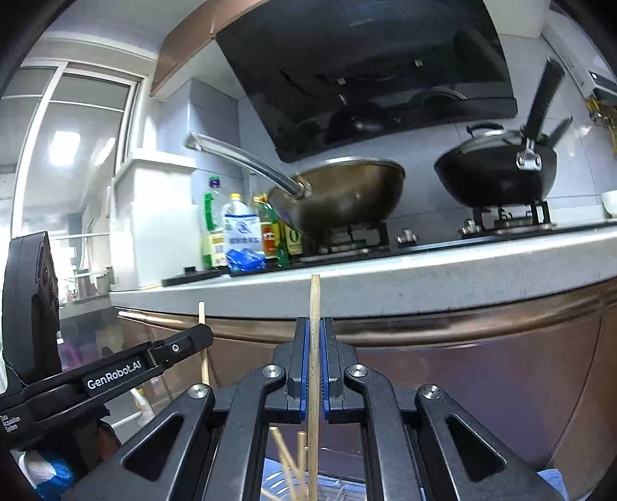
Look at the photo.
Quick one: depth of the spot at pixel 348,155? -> Around 761 millimetres.
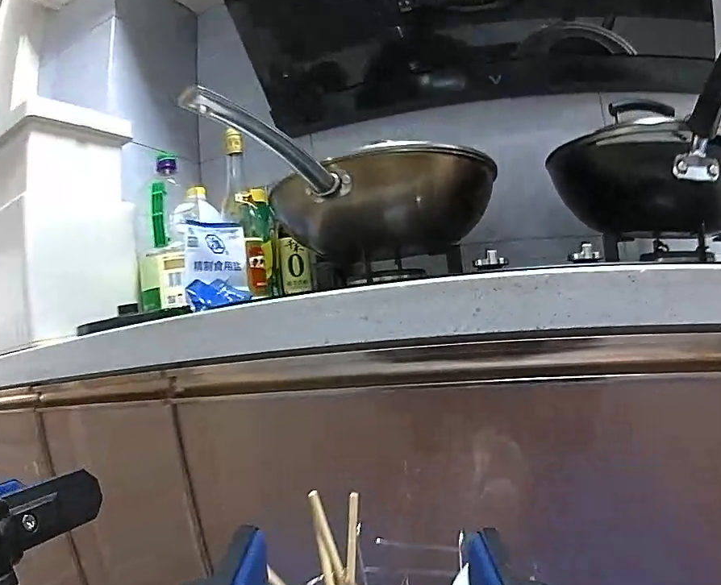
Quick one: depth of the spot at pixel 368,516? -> Around 393 millimetres.
